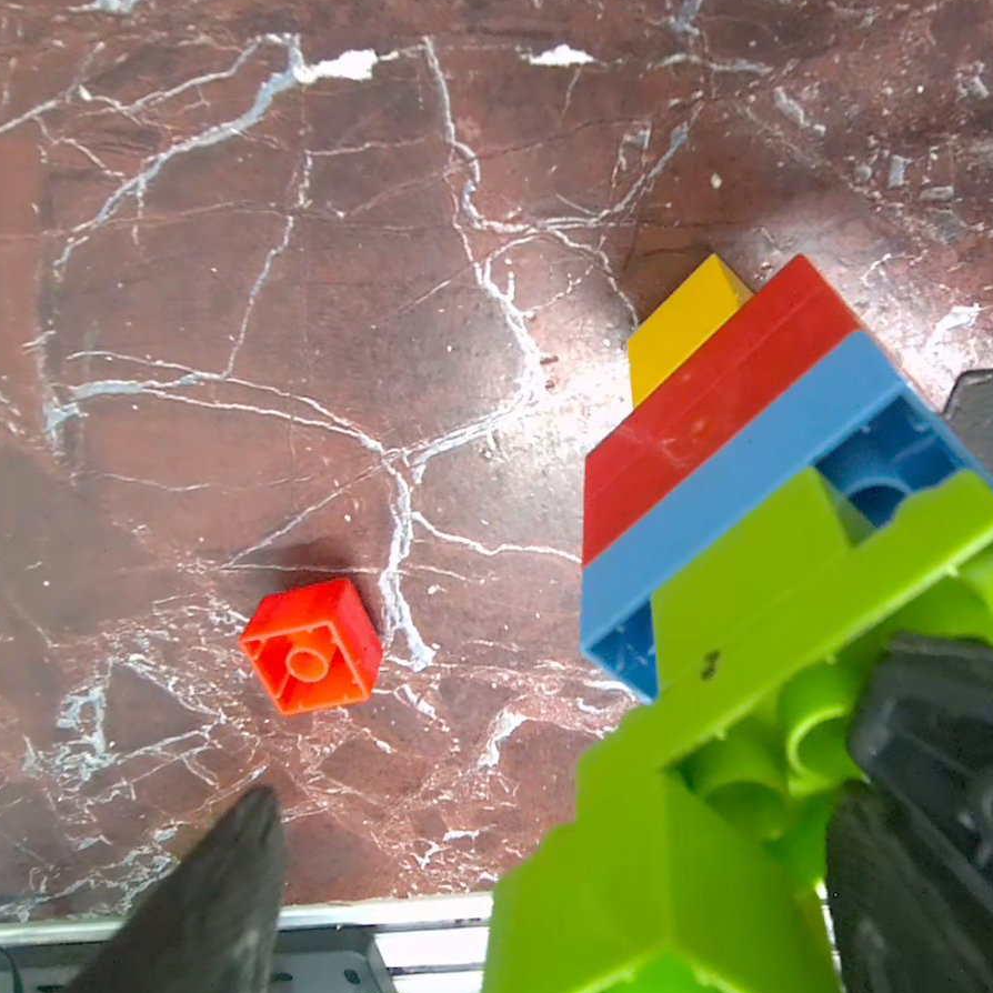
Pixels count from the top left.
Prompt: The green leaves at (658, 882) to the loose red lego brick at (311, 649), how far? Say it as you would aloud.
Response: Seven inches.

Prompt: What is the depth value of the loose red lego brick at (311, 649)? Say it as you would aloud.
Response: Nine inches.

Prompt: Planning a pinch grasp: is the loose red lego brick at (311, 649) narrower than the 3.3 inches finger gap? Write 1 for yes and 0 for no.
Response: 1

Prompt: Camera-to-green leaves at (658, 882) range? Say it as you would aloud.
Response: Three inches.

